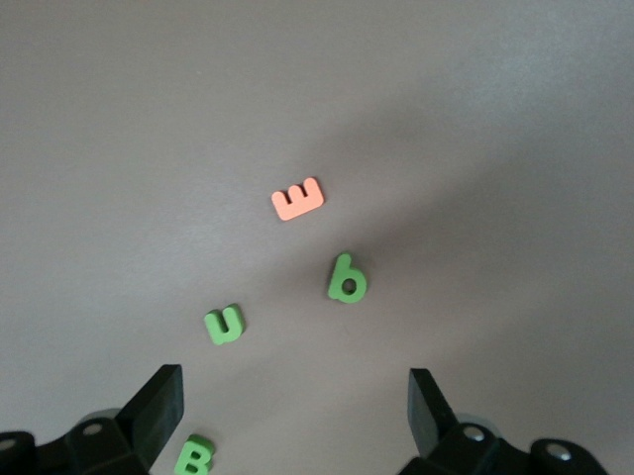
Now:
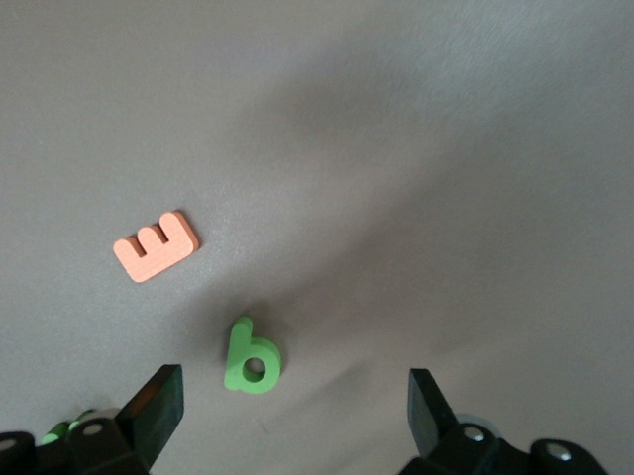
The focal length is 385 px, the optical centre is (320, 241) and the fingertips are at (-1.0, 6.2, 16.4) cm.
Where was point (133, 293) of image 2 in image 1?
[279, 227]
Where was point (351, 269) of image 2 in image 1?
[419, 229]
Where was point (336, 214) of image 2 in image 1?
[414, 191]
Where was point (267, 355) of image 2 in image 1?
[359, 278]
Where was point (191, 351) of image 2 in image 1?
[309, 270]
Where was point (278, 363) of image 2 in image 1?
[365, 284]
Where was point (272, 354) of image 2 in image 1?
[363, 278]
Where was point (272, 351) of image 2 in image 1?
[363, 276]
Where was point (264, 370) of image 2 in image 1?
[355, 288]
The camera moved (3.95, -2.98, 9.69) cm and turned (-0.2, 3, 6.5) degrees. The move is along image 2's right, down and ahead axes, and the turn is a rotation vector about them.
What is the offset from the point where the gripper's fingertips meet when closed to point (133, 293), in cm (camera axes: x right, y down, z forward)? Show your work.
In image 1: (279, 227)
Lens distortion: small
With the camera's turn undone = (279, 227) rotated by (0.2, -3, -6.5) degrees = (257, 231)
Shift in x = 257 - 133 = 124 px
Pixels from centre = 257 - 320 = -63 px
Depth = (focal length * move right - pixels from centre * move ahead) / shift = (385 * 3.95 - (-63) * 9.69) / 124 = (1520.75 - (-610.47)) / 124 = 2131.22 / 124 = 17.2 cm
Right of the camera = (x - centre x) * depth / focal length = (133 - 320) * 17.2 / 385 = -8.4 cm
Down from the camera = (y - centre y) * depth / focal length = (293 - 241) * 17.2 / 385 = 2.3 cm
Offset = (right, down, depth) - fingertips = (-8.4, 2.3, 17.2) - (-1.0, 6.2, 16.4) = (-7.4, -3.9, 0.8) cm
Would the fingertips close on that exact spot? no
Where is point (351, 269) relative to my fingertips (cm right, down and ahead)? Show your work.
In image 1: (419, 229)
Lens distortion: small
With the camera's turn undone = (419, 229) rotated by (0.2, -3, -6.5) degrees = (396, 218)
Shift in y = 218 - 269 = -51 px
Pixels from centre = 218 - 241 = -23 px
Depth = (focal length * move down - pixels from centre * move ahead) / shift = (385 * (-2.98) - (-23) * 9.69) / (-51) = (-1147.3 - (-222.87)) / (-51) = -924.43 / (-51) = 18.1 cm
Right of the camera = (x - centre x) * depth / focal length = (351 - 320) * 18.1 / 385 = 1.5 cm
Down from the camera = (y - centre y) * depth / focal length = (269 - 241) * 18.1 / 385 = 1.3 cm
Offset = (right, down, depth) - fingertips = (1.5, 1.3, 18.1) - (-1.0, 6.2, 16.4) = (2.5, -4.9, 1.7) cm
Would the fingertips close on that exact spot? no
